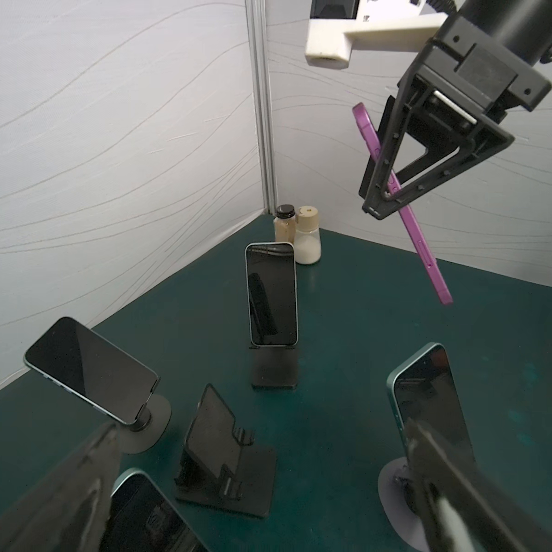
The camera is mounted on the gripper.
Q1. How far away from the viewer does the teal phone at pixel x=422, y=392 sit?
A1. 26.2 cm

Q2. Align with the teal phone at pixel x=422, y=392: left or right?
A2. Right

Q3. Give me the range from the camera to the black stand at pixel x=274, y=361.
A3. 49.2 cm

Q4. Find the left/right offset of the black stand at pixel x=274, y=361 relative to the tips of the gripper.
A4. Right by 2.5 cm

